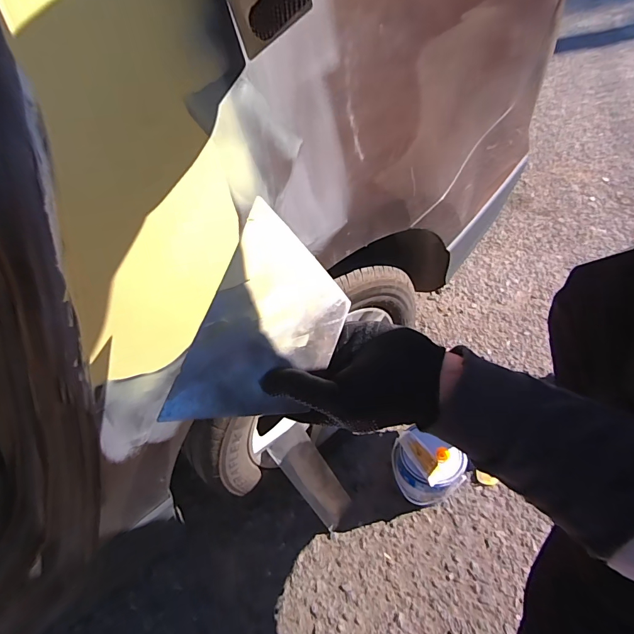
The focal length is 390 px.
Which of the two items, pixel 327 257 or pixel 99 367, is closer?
pixel 99 367

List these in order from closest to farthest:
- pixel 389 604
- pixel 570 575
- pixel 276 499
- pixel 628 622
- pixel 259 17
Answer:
pixel 259 17 < pixel 628 622 < pixel 570 575 < pixel 389 604 < pixel 276 499

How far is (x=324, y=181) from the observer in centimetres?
46.5

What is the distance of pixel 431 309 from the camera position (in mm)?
1401

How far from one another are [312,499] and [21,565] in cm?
56.6

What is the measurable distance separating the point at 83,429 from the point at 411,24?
23.45 inches

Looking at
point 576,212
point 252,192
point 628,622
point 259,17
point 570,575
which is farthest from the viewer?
point 576,212

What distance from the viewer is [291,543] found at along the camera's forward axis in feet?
3.129

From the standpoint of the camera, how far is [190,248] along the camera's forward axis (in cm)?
40.2

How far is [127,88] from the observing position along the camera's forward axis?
13.67 inches

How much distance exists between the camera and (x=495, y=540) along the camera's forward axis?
920 mm

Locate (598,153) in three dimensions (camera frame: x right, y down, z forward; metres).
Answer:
(1.390, -0.803, 1.948)

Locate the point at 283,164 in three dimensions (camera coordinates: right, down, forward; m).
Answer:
(-0.036, -0.163, 0.424)

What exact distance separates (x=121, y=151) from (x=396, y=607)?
1023 mm

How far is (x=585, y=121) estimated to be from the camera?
7.037 ft

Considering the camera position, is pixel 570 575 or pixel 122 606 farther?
pixel 122 606

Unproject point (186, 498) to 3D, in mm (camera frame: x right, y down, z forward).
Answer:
(-337, 468, 984)

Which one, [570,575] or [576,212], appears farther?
[576,212]

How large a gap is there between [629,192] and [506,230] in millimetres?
624

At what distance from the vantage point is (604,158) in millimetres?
1917

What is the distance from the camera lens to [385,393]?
304 millimetres

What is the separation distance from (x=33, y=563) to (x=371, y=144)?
2.586 feet

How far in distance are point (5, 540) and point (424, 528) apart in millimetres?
856
